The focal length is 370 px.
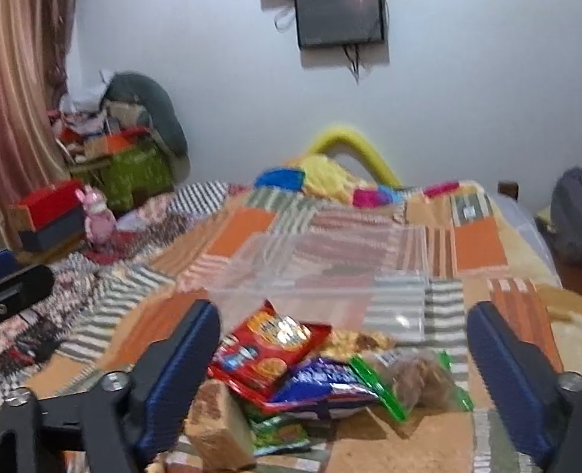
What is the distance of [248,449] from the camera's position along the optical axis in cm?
27.6

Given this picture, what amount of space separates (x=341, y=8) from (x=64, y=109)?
162.1 cm

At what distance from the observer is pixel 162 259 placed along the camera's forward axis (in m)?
0.80

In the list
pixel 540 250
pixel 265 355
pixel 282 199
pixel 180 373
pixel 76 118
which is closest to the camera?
pixel 180 373

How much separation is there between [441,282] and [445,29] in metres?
1.39

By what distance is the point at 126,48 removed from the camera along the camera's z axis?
5.971ft

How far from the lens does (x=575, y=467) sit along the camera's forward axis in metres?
0.04

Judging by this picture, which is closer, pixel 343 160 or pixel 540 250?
pixel 540 250

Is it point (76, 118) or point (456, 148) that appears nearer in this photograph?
point (456, 148)

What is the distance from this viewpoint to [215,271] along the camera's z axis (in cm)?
75.7

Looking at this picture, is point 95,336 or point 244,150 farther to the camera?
point 244,150

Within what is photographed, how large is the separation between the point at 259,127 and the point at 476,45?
112.6cm

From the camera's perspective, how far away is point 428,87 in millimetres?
1491

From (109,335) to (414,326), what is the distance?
1.560 feet

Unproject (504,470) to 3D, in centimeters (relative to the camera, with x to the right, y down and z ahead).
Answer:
(15.6, 18.7, 20.9)

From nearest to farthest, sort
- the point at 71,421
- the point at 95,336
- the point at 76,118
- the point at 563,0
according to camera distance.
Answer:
the point at 71,421, the point at 95,336, the point at 563,0, the point at 76,118

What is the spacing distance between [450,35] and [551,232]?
1.03 metres

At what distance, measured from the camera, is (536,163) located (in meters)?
1.47

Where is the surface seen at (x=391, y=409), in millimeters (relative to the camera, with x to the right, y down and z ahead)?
(79, 145, 276)

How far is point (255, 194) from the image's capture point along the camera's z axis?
37.98 inches

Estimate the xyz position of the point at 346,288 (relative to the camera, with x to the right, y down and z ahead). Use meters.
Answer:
(0.075, 0.071, 0.502)

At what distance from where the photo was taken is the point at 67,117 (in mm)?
1739

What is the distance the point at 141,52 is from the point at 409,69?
1.46 meters
